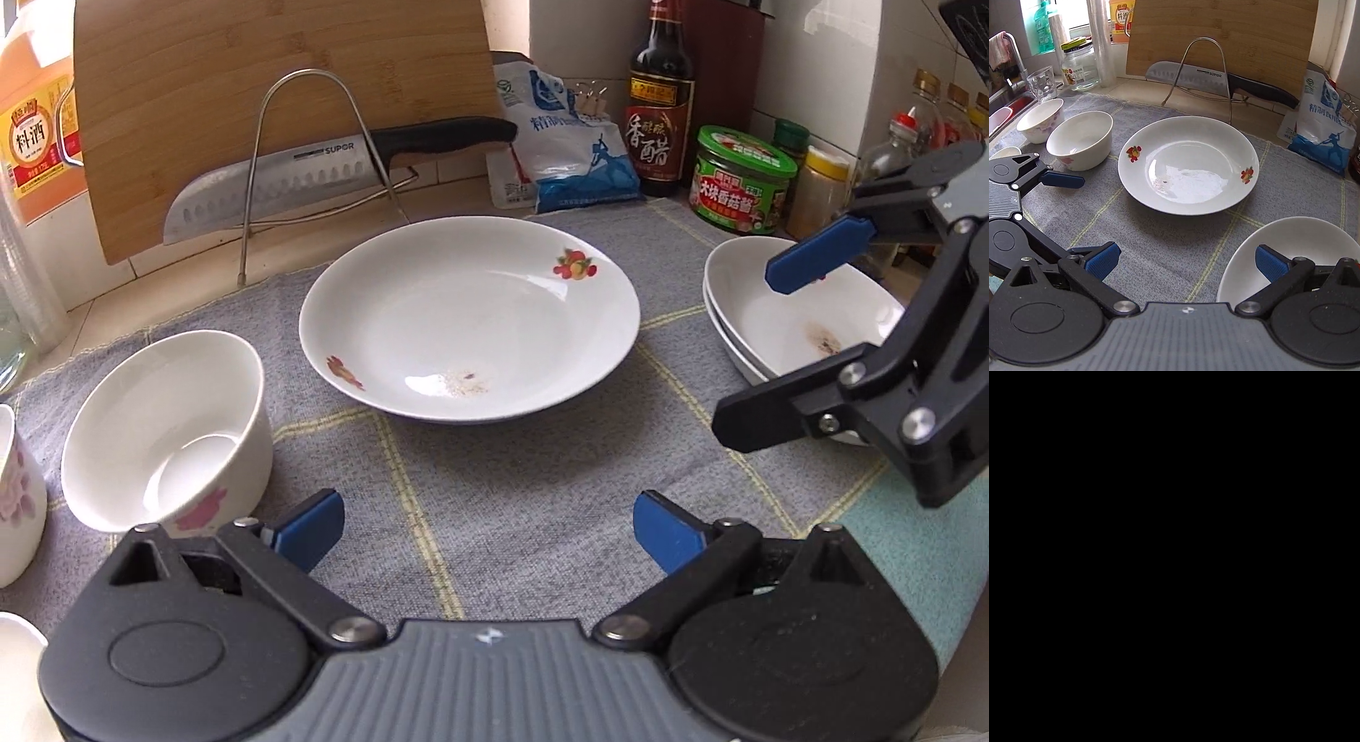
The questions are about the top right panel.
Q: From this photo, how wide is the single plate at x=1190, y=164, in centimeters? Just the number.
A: 18.0
